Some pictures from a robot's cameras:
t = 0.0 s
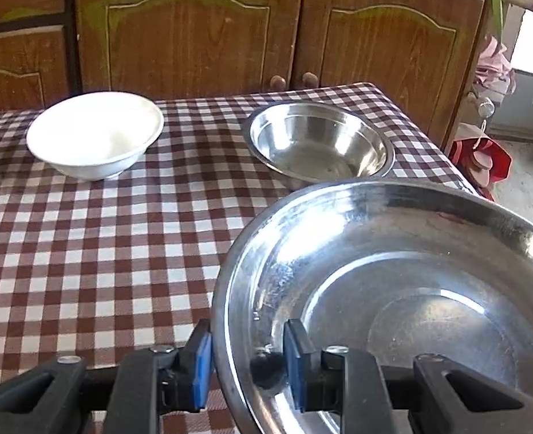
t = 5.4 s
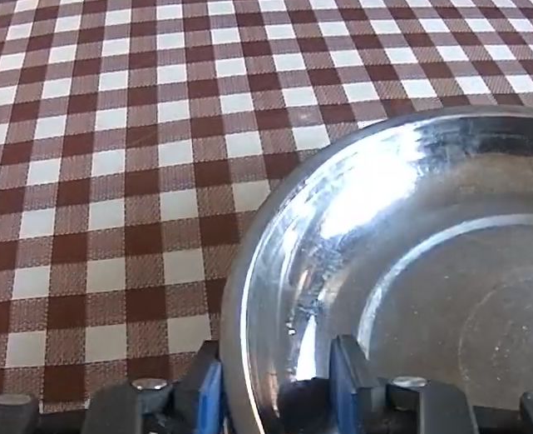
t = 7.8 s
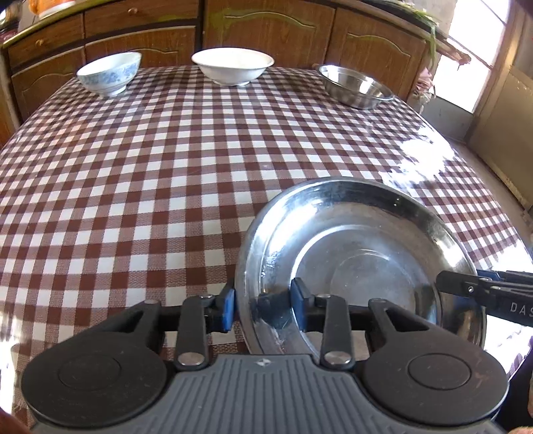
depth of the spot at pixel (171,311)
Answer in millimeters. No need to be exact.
90 mm
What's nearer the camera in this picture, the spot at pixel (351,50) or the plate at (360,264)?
the plate at (360,264)
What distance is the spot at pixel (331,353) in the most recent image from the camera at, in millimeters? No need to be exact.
63 mm
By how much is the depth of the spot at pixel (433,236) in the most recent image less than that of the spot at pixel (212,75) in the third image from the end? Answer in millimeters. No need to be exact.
531 mm
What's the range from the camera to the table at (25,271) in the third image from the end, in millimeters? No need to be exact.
336 mm
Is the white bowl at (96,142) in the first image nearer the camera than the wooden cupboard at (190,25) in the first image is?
yes
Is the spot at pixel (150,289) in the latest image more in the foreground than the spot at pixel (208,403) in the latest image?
no
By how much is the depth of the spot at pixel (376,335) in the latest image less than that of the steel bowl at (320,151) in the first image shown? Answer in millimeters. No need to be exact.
442 mm
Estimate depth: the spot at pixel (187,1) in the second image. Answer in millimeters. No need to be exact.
362 mm
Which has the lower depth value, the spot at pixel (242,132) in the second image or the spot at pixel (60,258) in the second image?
the spot at pixel (60,258) in the second image
